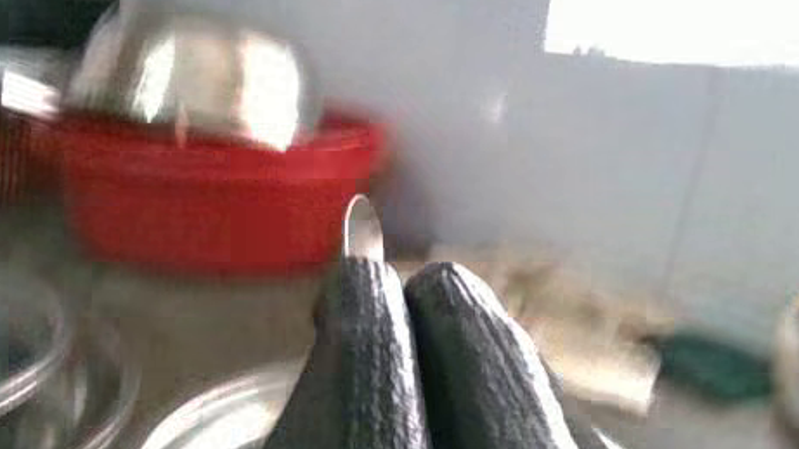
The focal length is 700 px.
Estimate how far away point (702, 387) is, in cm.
40.3
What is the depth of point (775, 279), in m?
0.449
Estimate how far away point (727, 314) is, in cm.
47.1
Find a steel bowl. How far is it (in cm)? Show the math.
Position in the image: (196, 73)
Edge pixels: (85, 53), (318, 99)
Apparent span = sqrt((318 - 85)**2 + (99 - 53)**2) = 237 px
Physical span ~ 16.8 cm
Depth = focal length * physical span / apparent span = 700 * 16.8 / 237 = 49.6 cm
